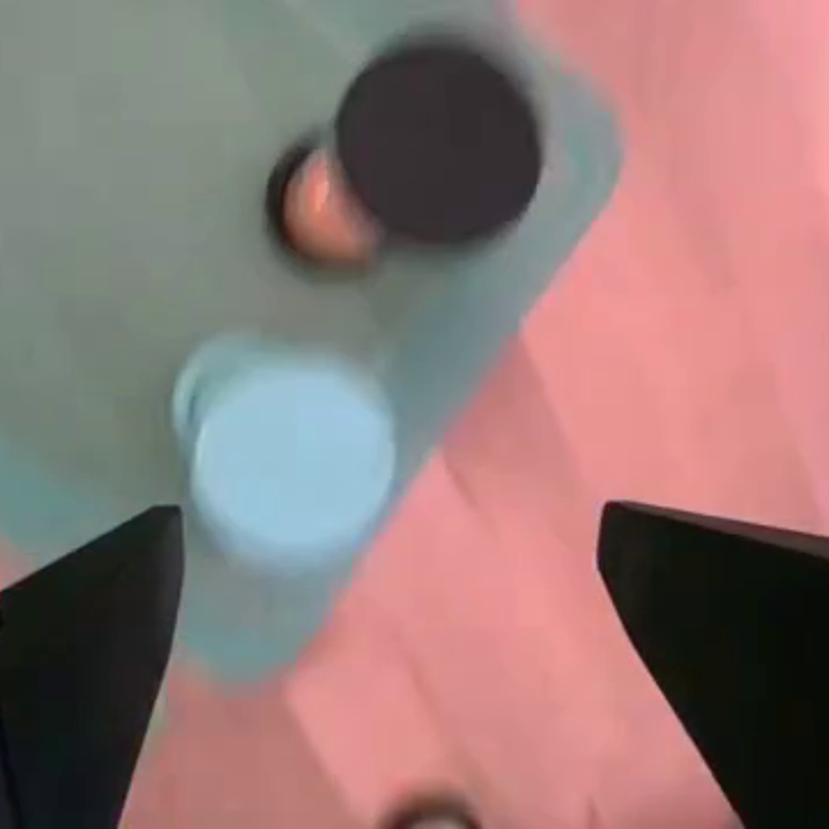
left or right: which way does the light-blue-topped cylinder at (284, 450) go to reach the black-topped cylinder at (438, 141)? Right.
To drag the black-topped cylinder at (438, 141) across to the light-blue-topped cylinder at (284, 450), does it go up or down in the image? Down.
